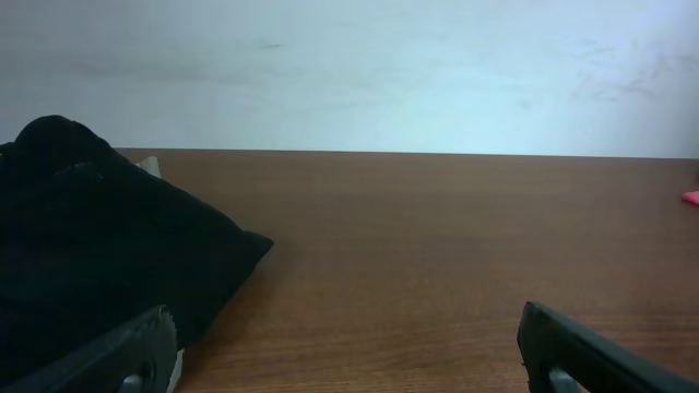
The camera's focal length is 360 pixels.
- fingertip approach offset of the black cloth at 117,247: 15.7 centimeters.
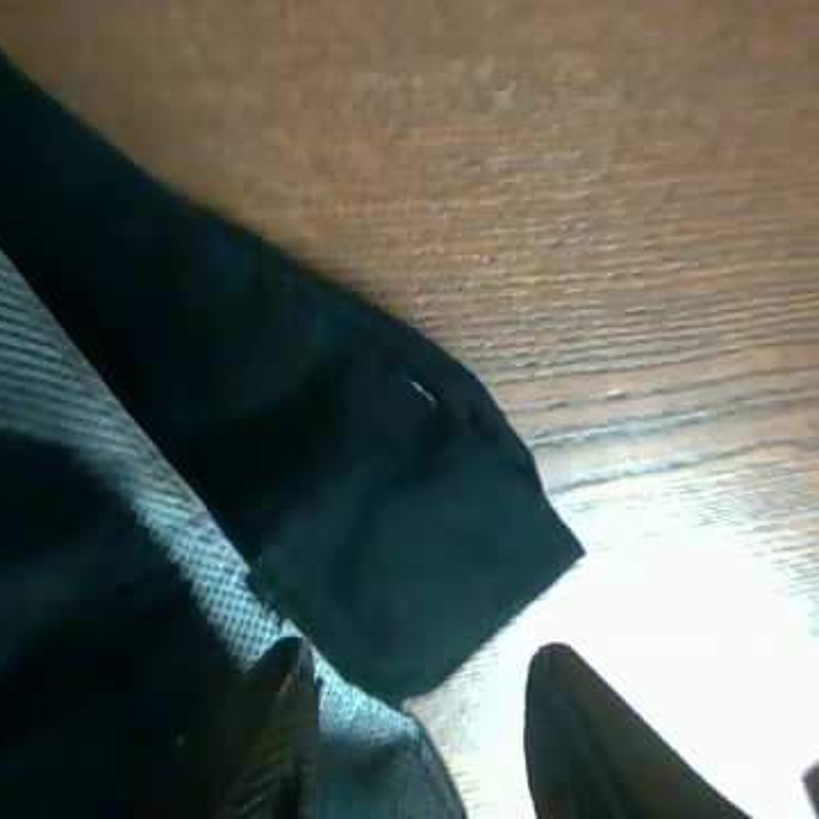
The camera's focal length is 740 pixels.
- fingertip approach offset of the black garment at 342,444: 8.0 centimeters.
